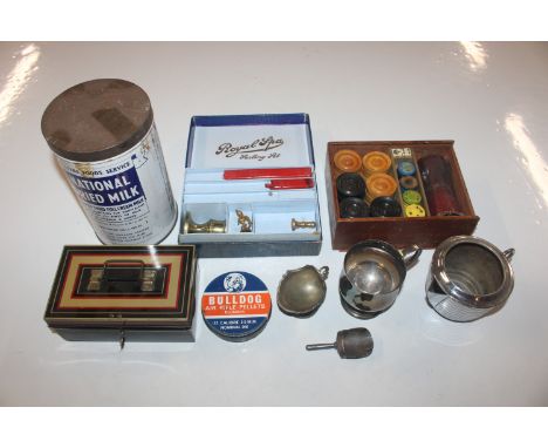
What's the distance from my viewpoint to the decorative wooden box at <402, 224>, in centimetres? Tell me briefly.
Somewhere near 76.9 centimetres.
Does the gap between the lens and the rusty tin lid at <97, 120> exceed 130 centimetres? (yes/no)
No.
Could you tell me how far apart the rusty tin lid at <97, 120> and the decorative wooden box at <402, 224> really are, in centimetres? Tell me briefly.
37.2 centimetres or so.
Order the point at <450, 49> and the cylindrical metal tin at <112, 160> by distance to the camera: which is closest? Answer in a sentence.
The cylindrical metal tin at <112, 160> is the nearer one.
Can you tell how far the point at <470, 77> is from the camera, in centimetres? Tell me briefly.
Around 104.3 centimetres.
